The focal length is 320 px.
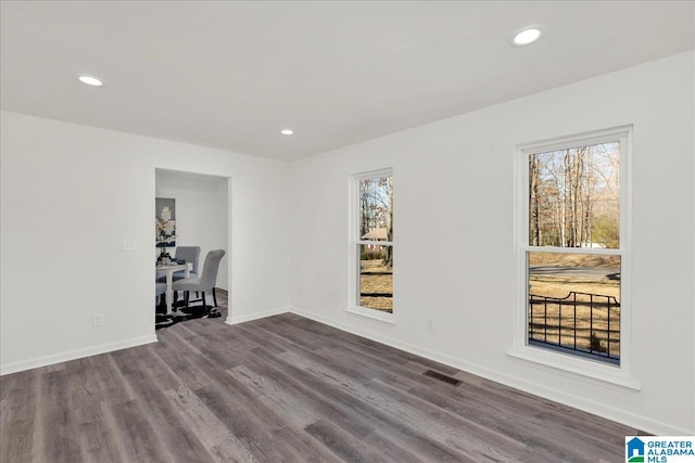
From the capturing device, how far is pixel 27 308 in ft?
10.0

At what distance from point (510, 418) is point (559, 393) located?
516 millimetres

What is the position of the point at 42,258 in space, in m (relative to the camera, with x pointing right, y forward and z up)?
(-3.02, 3.12, -0.27)

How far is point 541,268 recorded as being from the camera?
2676 mm

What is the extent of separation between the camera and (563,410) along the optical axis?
231cm

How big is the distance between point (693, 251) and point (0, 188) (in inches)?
214

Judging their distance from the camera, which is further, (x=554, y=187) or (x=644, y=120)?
(x=554, y=187)

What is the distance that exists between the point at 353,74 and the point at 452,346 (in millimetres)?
2588

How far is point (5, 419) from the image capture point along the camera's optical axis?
7.32ft

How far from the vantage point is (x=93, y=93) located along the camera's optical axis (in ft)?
8.32

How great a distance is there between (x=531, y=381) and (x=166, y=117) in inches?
159

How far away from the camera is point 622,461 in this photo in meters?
1.81

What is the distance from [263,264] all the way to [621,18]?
178 inches

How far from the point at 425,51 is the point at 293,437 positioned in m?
2.59

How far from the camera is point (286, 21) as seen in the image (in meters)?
1.66

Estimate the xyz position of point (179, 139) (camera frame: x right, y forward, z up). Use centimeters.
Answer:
(-205, 385, 113)

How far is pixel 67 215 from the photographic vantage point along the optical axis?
3.25 meters

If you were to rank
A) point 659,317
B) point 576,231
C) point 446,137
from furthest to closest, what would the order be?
point 446,137
point 576,231
point 659,317

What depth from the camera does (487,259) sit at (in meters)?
2.84

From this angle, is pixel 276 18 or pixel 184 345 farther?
pixel 184 345

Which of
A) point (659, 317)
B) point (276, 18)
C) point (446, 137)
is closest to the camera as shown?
point (276, 18)

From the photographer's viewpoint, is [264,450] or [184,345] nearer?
[264,450]

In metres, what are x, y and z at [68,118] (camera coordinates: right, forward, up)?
(-2.76, 3.12, 1.12)
